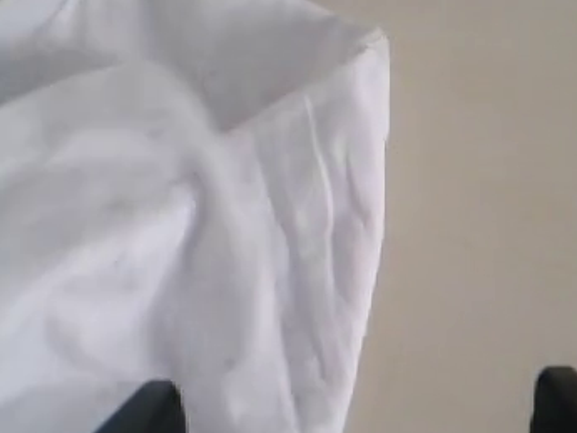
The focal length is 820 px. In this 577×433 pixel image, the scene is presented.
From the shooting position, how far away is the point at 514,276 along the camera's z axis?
0.915 ft

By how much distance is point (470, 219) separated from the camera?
287mm

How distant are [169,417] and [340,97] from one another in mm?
200

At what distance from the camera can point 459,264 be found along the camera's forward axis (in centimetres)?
28.2

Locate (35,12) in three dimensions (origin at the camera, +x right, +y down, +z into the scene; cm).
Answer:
(-9.0, -7.4, 30.8)

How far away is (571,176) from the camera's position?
0.290m

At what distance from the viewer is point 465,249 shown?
0.283 metres

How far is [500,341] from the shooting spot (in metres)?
0.273

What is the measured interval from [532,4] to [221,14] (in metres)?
0.121

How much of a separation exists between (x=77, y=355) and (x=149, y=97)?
91 mm

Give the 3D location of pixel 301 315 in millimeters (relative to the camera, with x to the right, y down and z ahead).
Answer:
(4, 32, 269)

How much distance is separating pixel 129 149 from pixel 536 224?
0.142 meters

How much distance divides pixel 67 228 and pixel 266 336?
0.233ft

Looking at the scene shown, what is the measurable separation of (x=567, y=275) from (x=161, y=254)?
13.8cm

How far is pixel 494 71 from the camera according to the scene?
307 millimetres

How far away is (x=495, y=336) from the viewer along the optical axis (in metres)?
0.273

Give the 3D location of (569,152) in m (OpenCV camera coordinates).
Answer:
(0.102, -0.023, 0.293)

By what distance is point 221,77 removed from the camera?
12.05 inches
